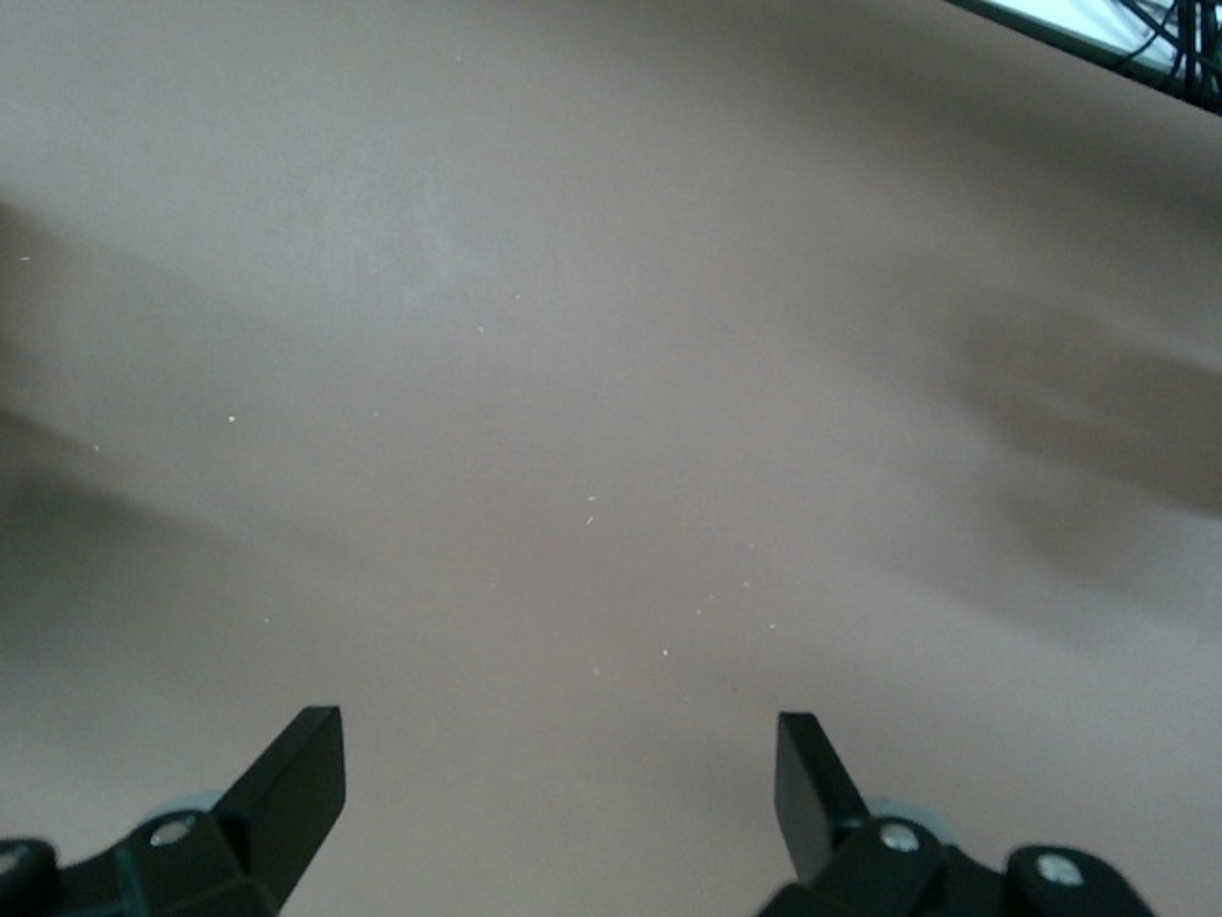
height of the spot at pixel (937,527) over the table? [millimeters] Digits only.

0

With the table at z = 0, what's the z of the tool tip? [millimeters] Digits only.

365

